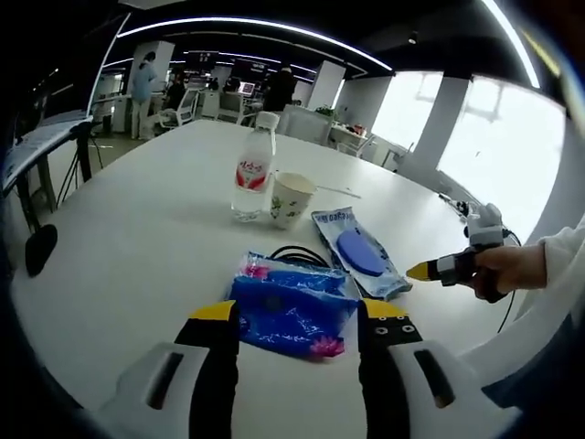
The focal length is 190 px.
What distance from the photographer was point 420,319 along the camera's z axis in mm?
240

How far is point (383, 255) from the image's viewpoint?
13.68 inches

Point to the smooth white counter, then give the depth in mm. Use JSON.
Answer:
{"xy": [137, 229], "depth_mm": 218}

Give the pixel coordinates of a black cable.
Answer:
(297, 251)

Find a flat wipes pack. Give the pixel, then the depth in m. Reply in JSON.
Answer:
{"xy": [357, 251], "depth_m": 0.326}

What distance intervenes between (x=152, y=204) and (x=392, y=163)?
11.135 ft

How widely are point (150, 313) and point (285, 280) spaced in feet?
0.538

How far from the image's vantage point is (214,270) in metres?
0.222

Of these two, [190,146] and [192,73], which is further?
[192,73]

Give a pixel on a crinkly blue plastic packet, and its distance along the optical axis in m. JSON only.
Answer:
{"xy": [288, 311], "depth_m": 0.184}

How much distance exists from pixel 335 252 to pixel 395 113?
431.7 centimetres

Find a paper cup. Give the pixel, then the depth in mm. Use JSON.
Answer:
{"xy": [291, 197], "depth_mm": 295}

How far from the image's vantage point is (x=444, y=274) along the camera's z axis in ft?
0.724

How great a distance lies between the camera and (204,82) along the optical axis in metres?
2.473

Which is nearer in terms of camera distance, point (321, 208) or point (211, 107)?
point (321, 208)

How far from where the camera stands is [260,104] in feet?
9.379

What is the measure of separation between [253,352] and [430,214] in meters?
0.871

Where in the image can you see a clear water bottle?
(254, 169)

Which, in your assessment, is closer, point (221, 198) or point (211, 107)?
point (221, 198)

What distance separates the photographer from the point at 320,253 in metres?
0.312

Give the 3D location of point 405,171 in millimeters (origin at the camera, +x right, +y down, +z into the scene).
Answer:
(1801, -775, 2833)

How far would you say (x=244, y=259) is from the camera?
22.4cm

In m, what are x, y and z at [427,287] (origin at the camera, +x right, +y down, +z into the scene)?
(0.263, 0.143, 0.311)
